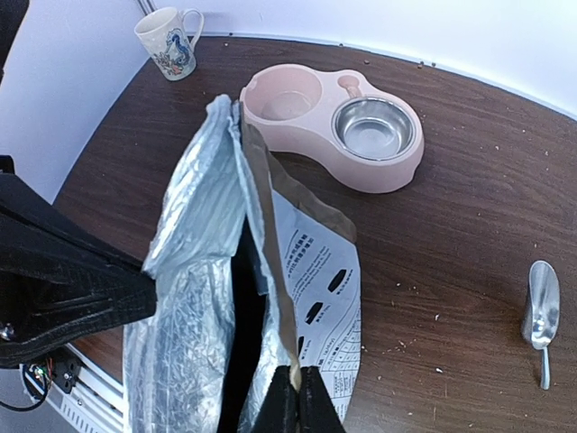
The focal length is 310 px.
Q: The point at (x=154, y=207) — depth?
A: The depth is 45.6 centimeters.
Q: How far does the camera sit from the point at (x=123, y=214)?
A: About 46.0 centimeters from the camera.
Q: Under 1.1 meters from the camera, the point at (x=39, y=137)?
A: yes
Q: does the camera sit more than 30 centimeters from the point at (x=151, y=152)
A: yes
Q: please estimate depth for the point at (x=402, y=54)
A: The depth is 53.3 centimeters.
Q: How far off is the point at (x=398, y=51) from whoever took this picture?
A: The point at (x=398, y=51) sits about 54.0 centimeters away.
